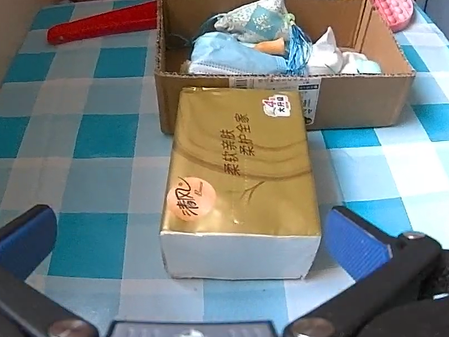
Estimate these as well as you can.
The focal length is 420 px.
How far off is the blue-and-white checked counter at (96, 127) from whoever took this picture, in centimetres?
I'd estimate 38.1 centimetres.
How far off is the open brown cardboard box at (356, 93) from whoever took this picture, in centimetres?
I'd estimate 33.5 centimetres.
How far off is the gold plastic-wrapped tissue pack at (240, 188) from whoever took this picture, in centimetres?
I'd estimate 24.9 centimetres.
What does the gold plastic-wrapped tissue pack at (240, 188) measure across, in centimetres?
About 9.3 centimetres, judging by the image.
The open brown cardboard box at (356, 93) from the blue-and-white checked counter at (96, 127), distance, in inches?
About 9.3 inches, straight-line.
